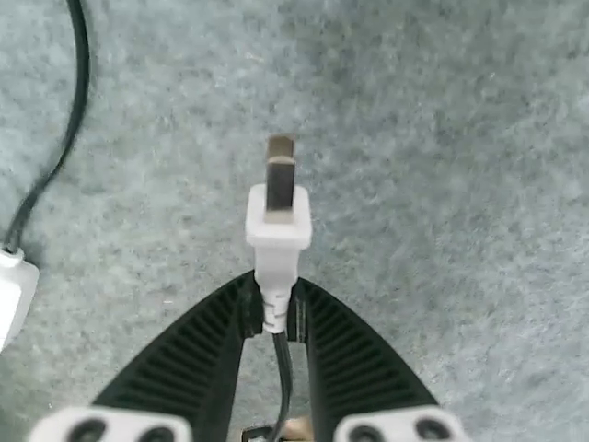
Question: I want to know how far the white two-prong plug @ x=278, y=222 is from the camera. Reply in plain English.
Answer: Somewhere near 4.1 inches.

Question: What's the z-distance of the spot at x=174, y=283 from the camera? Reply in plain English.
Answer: It's roughly 8.0 inches from the lens.

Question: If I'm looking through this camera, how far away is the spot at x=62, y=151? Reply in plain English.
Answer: Maybe 6.9 inches.

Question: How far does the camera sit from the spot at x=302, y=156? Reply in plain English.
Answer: Depth: 6.8 inches.

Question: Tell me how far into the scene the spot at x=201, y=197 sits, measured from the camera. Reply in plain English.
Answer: Approximately 7.2 inches.

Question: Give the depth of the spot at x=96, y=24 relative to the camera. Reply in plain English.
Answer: It's roughly 6.1 inches from the lens.

